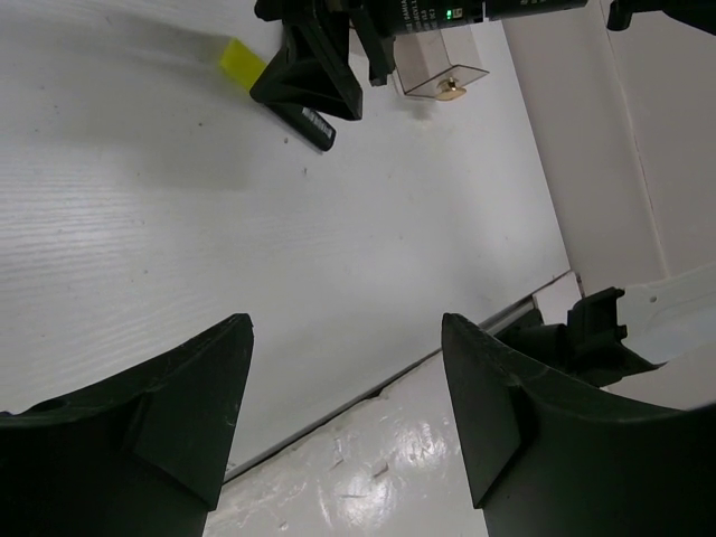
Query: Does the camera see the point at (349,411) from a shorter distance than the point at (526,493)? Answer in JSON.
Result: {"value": false}
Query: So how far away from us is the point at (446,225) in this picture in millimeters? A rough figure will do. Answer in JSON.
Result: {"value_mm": 486}
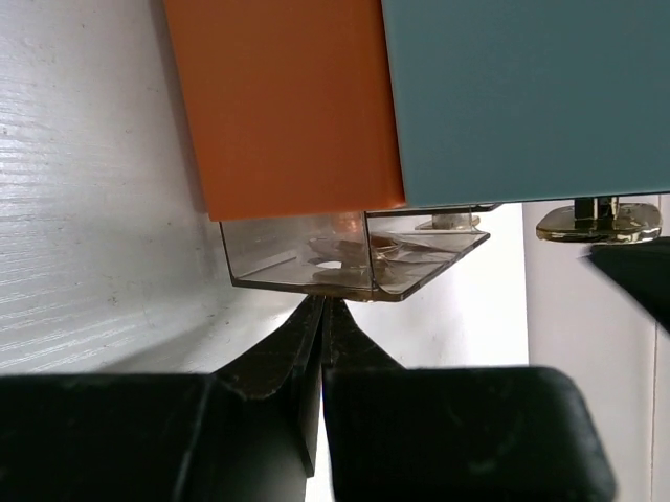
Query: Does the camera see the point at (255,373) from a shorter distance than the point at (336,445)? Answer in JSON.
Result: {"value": false}
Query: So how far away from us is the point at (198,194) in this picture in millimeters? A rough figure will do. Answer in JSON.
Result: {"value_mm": 137}
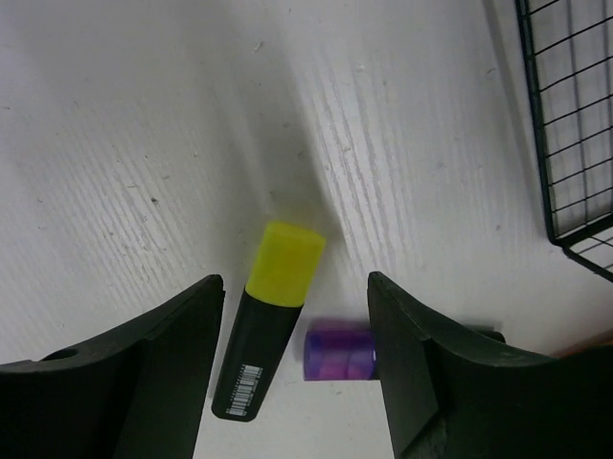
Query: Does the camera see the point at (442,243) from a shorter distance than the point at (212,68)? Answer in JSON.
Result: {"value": false}
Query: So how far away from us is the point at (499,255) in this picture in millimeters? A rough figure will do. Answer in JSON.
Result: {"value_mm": 185}
